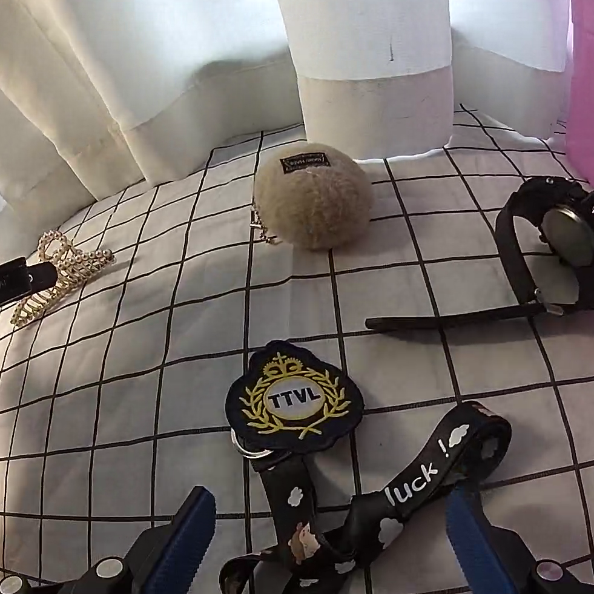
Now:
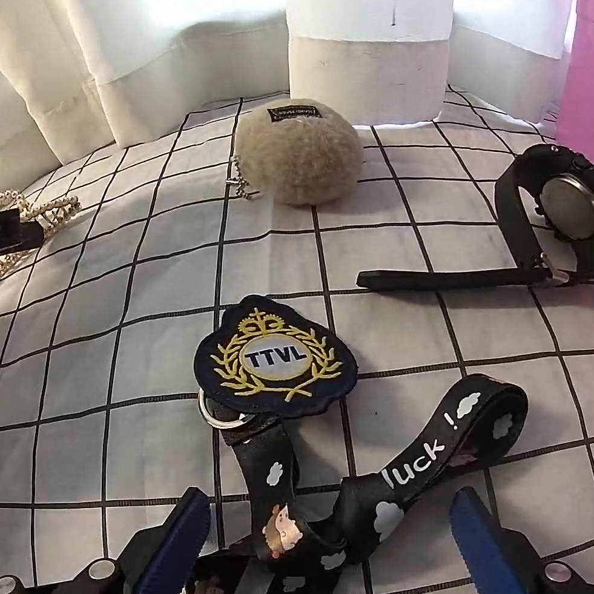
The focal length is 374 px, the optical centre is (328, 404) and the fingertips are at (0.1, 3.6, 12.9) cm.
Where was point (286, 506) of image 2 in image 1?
[308, 523]
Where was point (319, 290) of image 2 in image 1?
[334, 333]
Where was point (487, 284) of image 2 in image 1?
[488, 319]
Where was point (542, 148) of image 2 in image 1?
[538, 181]
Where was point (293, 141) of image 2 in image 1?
[304, 193]
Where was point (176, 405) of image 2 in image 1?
[214, 437]
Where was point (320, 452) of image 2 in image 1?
[333, 479]
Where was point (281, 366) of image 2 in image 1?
[298, 407]
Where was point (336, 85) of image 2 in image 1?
[345, 123]
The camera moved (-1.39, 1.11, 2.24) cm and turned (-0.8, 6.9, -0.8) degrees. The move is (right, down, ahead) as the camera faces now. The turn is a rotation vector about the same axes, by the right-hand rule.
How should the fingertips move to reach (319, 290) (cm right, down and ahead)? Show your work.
Same point in image 1: (334, 333)
Lens distortion: small
Corrected for the turn = (334, 333) rotated by (0.8, -6.9, 0.8) degrees = (290, 327)
Disparity in y = 327 - 290 = 37 px
Pixels from centre = 327 - 404 = -77 px
Depth = (focal length · move down - pixels from centre · move ahead) / disparity = (374 · 1.11 - (-77) · 2.24) / 37 = (415.14 - (-172.48)) / 37 = 587.62 / 37 = 15.9 cm
Right of the camera ≈ -0.4 cm
Down from the camera ≈ -5.0 cm
Offset = (right, down, depth) - fingertips = (-0.4, -5.0, 15.9) - (0.1, 3.6, 12.9) = (-0.5, -8.6, 3.0) cm
Would closing now pinch that exact spot? no
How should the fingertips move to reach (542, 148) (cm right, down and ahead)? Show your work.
Same point in image 1: (538, 181)
Lens distortion: too large to triangulate
Depth by eye ≈ 11.7 cm
Right of the camera ≈ 9.6 cm
Down from the camera ≈ -11.5 cm
Offset = (right, down, depth) - fingertips = (9.6, -11.5, 11.7) - (0.1, 3.6, 12.9) = (9.5, -15.1, -1.2) cm
Would closing now pinch that exact spot? no
